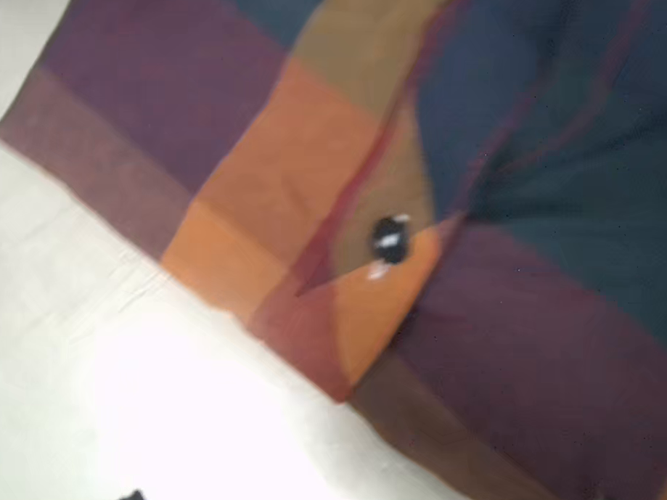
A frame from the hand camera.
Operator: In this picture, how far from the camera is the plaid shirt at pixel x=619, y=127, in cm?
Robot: roughly 14.9 centimeters
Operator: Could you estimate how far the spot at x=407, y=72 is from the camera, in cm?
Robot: roughly 16.3 centimeters
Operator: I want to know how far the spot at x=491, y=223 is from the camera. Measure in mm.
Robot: roughly 157 millimeters
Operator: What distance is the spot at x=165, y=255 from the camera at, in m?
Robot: roughly 0.172 meters
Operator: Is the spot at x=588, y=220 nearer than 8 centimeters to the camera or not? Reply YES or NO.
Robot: NO
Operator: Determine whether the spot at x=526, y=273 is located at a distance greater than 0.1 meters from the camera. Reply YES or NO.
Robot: YES
